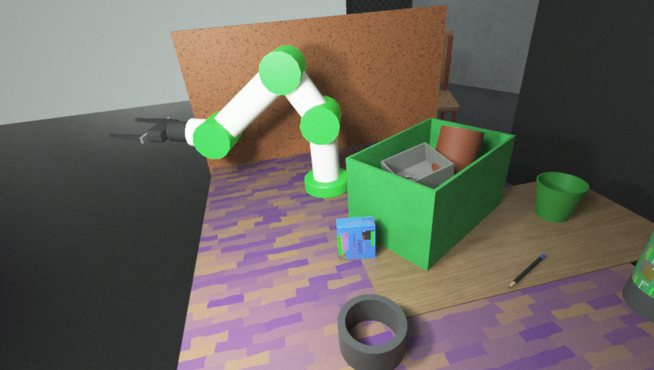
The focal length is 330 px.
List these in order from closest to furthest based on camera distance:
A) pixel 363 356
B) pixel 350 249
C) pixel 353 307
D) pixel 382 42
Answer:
pixel 363 356 < pixel 353 307 < pixel 350 249 < pixel 382 42

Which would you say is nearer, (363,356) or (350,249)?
(363,356)

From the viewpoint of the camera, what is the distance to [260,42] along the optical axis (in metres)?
0.920

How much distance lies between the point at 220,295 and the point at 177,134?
0.440 m

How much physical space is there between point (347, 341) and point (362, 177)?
0.300m

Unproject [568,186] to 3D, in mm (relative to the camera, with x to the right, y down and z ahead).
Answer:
(520, 2, 705)

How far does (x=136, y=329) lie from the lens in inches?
51.66

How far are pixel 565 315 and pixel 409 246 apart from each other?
254 mm

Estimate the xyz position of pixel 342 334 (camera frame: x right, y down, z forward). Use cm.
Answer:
(2.2, 20.6, 44.9)

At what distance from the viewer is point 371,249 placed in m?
0.628

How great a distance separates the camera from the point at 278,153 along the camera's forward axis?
1.090m

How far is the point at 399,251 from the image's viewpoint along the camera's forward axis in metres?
0.637

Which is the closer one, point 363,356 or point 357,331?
point 363,356

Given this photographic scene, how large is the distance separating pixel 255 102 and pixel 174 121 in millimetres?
237

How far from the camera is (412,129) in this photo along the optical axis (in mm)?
767

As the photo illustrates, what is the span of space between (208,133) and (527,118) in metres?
1.106

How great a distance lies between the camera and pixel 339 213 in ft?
2.581

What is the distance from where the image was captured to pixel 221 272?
0.641 m

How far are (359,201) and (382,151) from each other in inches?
5.03

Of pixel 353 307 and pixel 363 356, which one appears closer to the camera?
pixel 363 356

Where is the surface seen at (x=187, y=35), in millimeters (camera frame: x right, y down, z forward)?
(-372, -401, 873)

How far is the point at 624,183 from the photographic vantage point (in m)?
0.907

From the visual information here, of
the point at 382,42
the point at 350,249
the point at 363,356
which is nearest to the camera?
the point at 363,356
